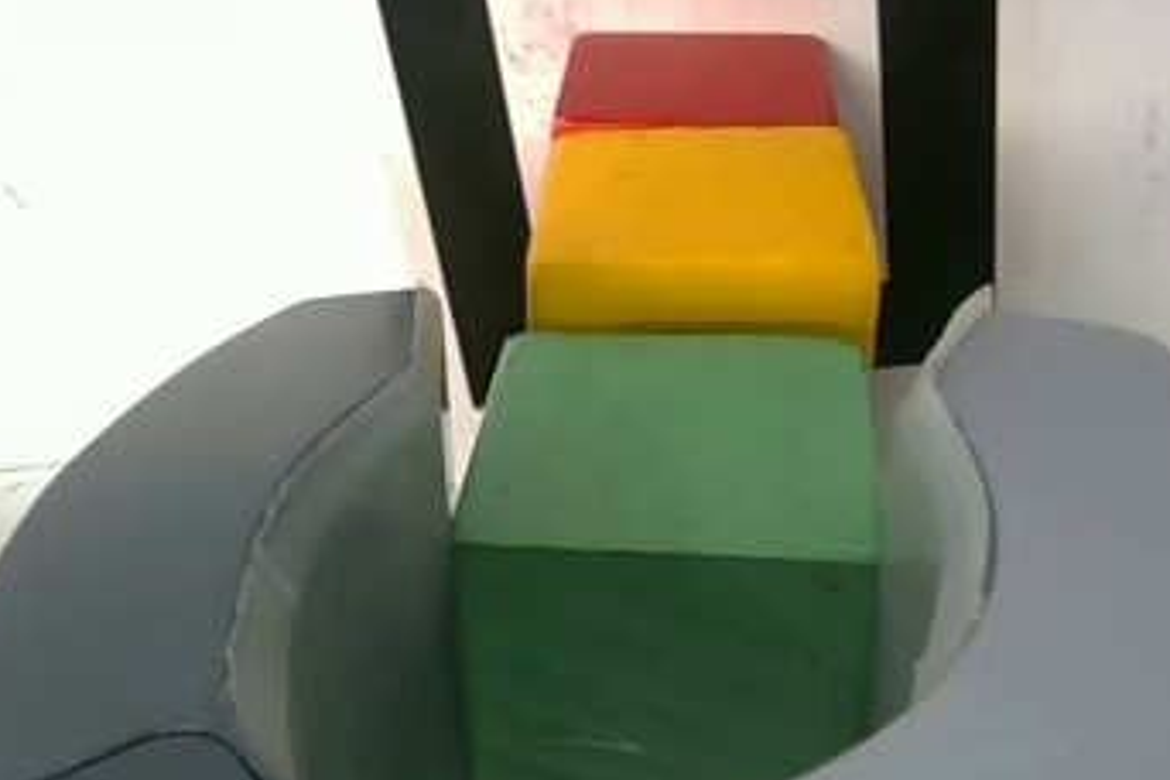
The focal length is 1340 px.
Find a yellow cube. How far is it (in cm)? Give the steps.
Pixel: (672, 230)
Opposite edges: (539, 217), (876, 246)
Size in the image = √((876 − 539)² + (246 − 217)²) = 338 px
Real size ≈ 4.0 cm
Distance = focal length × real size / size in the image = 1340 × 4.0 / 338 = 15.9 cm
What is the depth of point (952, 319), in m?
0.236
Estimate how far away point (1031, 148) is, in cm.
22.0
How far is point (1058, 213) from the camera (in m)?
0.226
